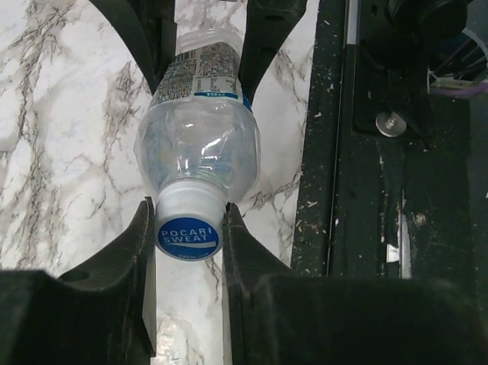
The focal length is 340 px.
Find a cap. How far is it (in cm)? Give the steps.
Location: (191, 204)
Endpoints: (185, 260), (194, 179)
Apparent size = √((194 − 185)² + (260 − 179)²) = 81 px
True size ≈ 3.4 cm
Depth = focal length × true size / apparent size = 340 × 3.4 / 81 = 14.3 cm
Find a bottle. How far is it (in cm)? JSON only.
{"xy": [196, 148], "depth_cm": 15.4}
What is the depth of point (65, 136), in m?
0.370
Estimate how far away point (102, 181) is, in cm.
35.0
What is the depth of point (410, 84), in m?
0.357
